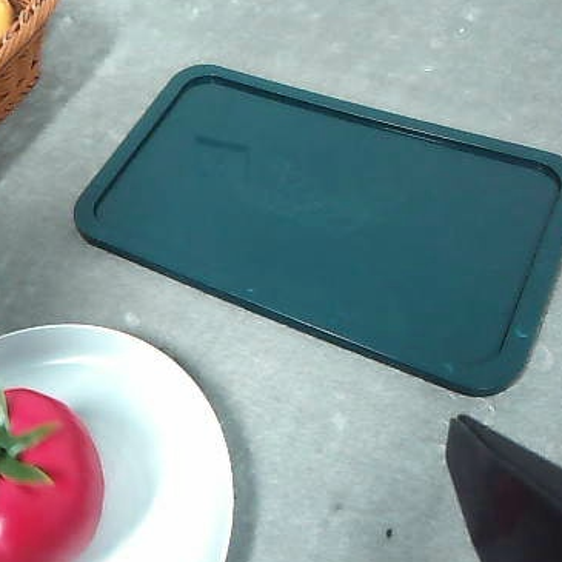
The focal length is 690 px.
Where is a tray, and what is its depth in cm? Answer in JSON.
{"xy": [405, 240], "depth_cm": 38.9}
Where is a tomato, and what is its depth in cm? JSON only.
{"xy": [16, 495], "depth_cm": 27.5}
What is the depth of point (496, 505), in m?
0.105
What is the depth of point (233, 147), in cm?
44.7
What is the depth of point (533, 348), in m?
0.348
